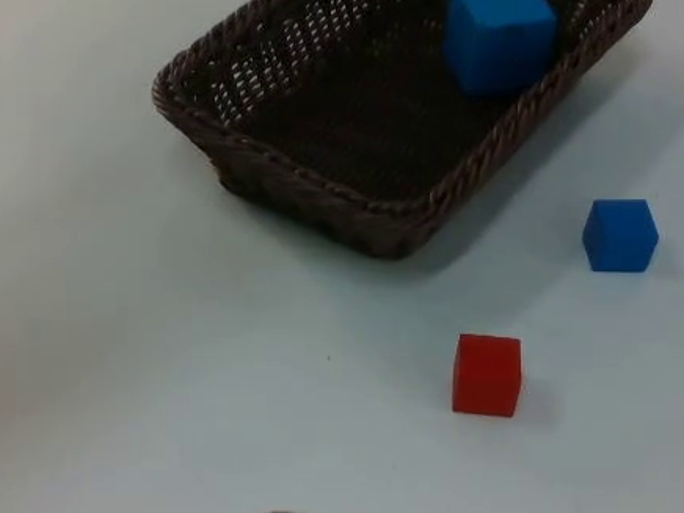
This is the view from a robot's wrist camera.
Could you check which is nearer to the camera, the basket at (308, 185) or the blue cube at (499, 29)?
That's the basket.

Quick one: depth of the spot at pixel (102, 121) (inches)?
24.7 inches.

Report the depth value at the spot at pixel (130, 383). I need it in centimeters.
Close to 47.7 centimeters.

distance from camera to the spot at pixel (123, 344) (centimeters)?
I'd estimate 49.5 centimeters.

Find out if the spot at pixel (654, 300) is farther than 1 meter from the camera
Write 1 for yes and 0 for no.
0

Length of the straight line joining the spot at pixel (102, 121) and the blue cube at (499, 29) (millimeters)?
That's roughly 257 millimeters.

